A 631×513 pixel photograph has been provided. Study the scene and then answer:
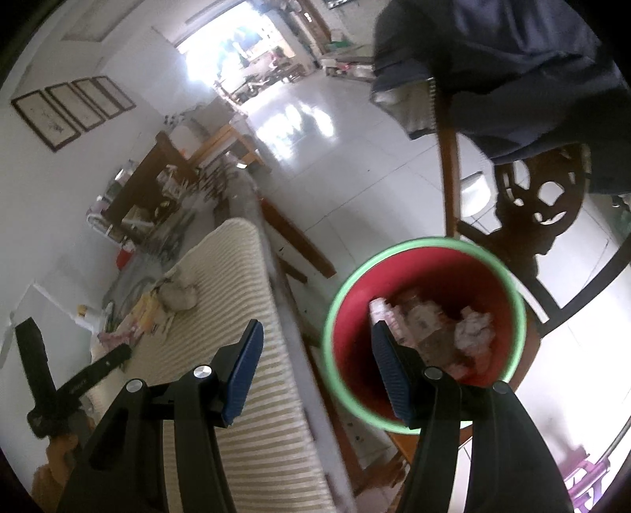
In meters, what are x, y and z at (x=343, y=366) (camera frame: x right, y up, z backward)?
(0.035, -0.127, -0.283)

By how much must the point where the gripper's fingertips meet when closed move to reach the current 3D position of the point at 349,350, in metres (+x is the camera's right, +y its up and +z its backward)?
(0.045, -0.082, -0.194)

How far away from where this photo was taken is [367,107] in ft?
6.157

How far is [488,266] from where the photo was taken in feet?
0.785

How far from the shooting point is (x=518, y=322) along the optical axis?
18.6 cm

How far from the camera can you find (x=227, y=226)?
40.0 centimetres

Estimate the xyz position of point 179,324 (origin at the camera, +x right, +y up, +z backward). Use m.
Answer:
(-0.224, -0.097, -0.346)

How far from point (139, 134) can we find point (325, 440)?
293.1 centimetres

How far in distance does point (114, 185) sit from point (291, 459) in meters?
1.737

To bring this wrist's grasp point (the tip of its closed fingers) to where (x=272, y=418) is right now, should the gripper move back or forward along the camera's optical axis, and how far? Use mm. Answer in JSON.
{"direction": "forward", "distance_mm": 68}

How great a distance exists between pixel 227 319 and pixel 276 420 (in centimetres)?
14.6

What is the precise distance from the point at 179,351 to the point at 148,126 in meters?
3.066

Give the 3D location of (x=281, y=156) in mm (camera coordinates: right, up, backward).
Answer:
(-322, 1023, -2106)

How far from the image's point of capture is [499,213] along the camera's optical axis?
1.085ft

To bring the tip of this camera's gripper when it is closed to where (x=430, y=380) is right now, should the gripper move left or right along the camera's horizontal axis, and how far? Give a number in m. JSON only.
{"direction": "right", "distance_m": 0.038}

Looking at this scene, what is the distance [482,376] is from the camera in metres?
0.250

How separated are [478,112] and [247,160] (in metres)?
2.091

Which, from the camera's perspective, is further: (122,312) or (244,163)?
(244,163)

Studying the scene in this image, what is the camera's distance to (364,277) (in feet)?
1.073

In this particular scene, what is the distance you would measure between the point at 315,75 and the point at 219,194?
432.9 cm

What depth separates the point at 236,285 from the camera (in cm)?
31.2

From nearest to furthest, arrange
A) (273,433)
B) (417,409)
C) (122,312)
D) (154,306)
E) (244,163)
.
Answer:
(417,409)
(273,433)
(154,306)
(122,312)
(244,163)

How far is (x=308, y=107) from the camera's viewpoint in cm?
252.6

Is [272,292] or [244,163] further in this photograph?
[244,163]

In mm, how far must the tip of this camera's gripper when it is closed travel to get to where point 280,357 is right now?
125

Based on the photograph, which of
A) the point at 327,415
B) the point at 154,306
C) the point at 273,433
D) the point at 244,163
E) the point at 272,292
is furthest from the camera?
the point at 244,163

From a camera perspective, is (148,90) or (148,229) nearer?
(148,229)
